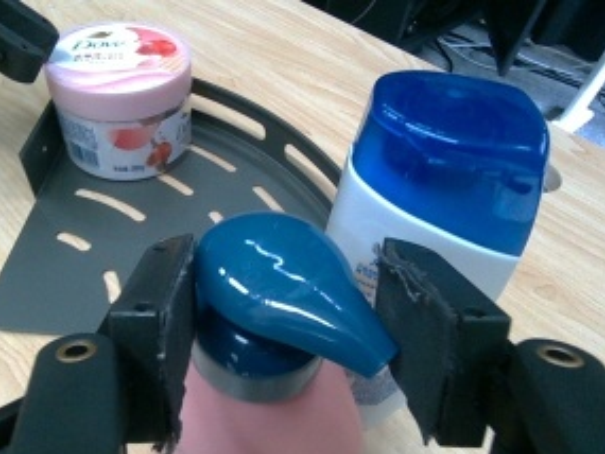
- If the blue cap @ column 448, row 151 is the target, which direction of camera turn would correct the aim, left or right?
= right
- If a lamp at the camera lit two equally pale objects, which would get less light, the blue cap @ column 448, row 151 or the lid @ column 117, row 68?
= the lid
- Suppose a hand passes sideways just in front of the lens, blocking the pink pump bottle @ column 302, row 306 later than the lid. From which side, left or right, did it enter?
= left
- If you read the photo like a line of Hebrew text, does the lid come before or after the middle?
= after
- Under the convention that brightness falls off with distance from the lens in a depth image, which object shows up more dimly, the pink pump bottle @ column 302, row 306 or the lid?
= the lid
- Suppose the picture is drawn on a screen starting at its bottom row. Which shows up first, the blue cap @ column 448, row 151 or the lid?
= the blue cap
